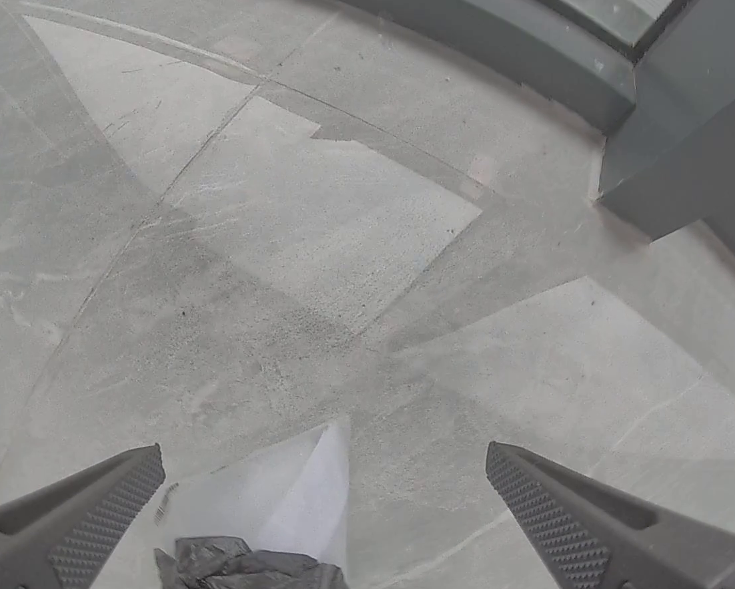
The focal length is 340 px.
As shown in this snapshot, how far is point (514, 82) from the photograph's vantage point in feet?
0.848

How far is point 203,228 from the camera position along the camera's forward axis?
18.7 cm

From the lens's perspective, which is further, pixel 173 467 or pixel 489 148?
pixel 489 148

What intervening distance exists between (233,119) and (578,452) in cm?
31.1

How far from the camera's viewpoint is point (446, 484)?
0.581ft

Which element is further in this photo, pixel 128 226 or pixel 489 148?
pixel 489 148

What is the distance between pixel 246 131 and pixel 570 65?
0.254m

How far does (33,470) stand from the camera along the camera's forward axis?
13.4 centimetres

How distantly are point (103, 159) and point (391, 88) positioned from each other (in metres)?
0.214

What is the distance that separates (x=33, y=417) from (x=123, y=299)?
0.309 feet

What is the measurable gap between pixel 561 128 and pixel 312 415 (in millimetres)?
286

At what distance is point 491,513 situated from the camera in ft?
0.580

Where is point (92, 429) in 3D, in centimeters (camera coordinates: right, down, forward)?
(-14.9, 7.8, 14.9)

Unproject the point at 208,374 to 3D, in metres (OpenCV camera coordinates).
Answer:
(-0.083, 0.043, 0.169)

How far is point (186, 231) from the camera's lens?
0.184 metres

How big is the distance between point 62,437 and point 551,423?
28.7 centimetres

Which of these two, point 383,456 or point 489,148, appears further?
point 489,148

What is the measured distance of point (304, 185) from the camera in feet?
0.668

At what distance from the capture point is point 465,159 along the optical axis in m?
0.229

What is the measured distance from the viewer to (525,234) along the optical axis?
222 mm

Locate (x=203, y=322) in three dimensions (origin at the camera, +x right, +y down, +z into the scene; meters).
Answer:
(-0.089, 0.016, 0.175)
